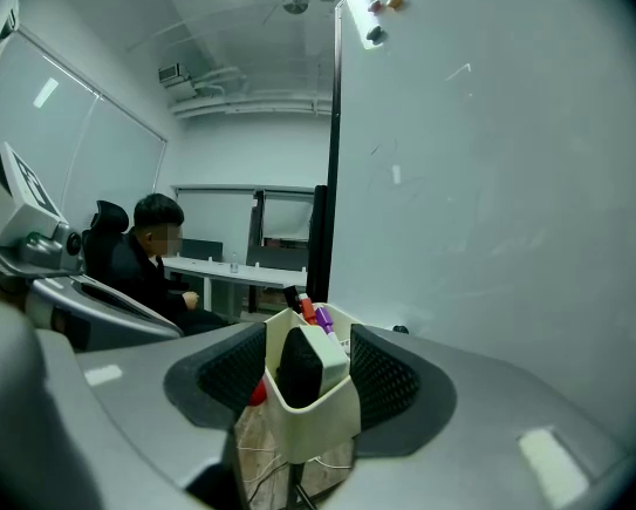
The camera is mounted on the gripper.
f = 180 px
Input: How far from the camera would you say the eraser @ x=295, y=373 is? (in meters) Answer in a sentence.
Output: I'd say 0.114 m.
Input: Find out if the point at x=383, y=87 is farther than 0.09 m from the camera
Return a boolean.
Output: true
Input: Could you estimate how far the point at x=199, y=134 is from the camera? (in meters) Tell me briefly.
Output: Approximately 1.955 m.
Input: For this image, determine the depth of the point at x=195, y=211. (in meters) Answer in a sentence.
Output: Its depth is about 2.138 m.
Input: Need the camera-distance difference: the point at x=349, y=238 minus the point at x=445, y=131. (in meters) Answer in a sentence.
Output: I'd say 0.102 m.
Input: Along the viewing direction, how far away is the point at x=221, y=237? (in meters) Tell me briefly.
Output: About 2.173 m from the camera.
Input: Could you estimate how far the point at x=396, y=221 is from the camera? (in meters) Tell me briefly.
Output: Depth: 0.151 m.
